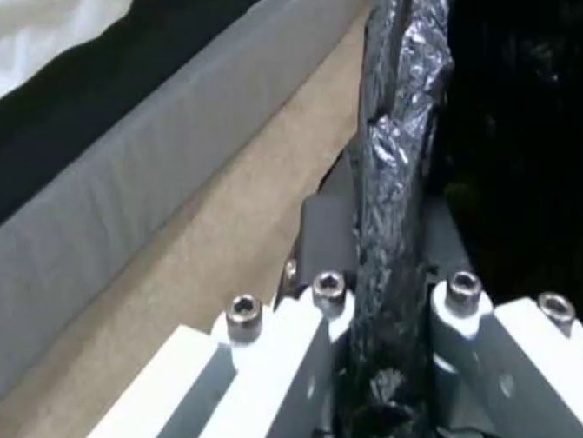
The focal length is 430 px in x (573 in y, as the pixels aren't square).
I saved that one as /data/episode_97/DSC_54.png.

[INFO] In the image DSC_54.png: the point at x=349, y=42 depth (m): 1.125
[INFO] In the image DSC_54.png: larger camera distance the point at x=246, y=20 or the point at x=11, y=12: point at x=246, y=20
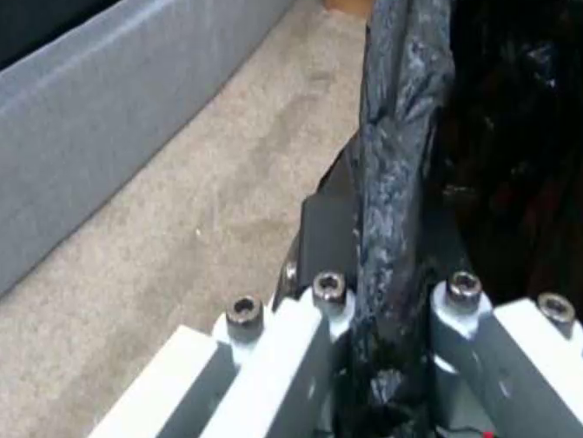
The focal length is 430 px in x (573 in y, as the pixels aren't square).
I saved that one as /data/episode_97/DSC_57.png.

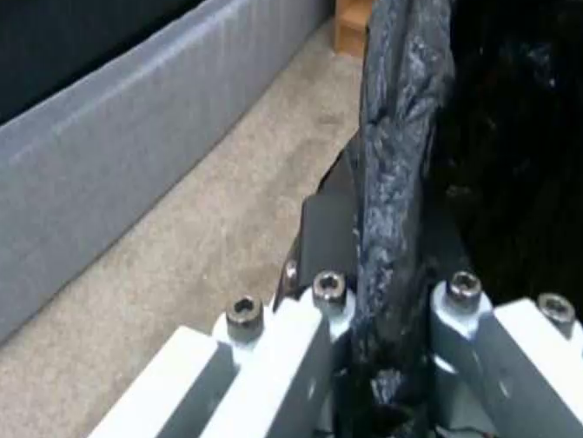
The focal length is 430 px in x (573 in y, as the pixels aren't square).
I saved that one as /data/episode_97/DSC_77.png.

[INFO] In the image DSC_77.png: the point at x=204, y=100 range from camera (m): 0.729
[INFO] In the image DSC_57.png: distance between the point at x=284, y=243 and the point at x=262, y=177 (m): 0.113
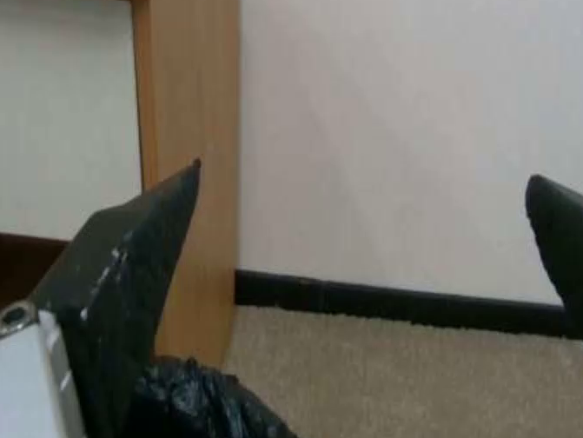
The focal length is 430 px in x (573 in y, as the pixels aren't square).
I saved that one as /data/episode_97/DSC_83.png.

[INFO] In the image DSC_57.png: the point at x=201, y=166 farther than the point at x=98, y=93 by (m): 0.110
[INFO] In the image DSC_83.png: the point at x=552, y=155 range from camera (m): 0.635
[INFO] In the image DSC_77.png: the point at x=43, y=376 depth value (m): 0.538
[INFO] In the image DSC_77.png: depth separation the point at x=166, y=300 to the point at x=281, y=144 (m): 0.199
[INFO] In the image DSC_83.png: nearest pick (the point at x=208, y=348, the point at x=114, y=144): point at x=114, y=144
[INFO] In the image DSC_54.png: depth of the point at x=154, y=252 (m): 0.694
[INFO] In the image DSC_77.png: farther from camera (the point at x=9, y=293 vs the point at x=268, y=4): point at x=268, y=4
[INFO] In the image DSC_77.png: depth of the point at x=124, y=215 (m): 0.652
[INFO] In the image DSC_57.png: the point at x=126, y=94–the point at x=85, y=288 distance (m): 0.210
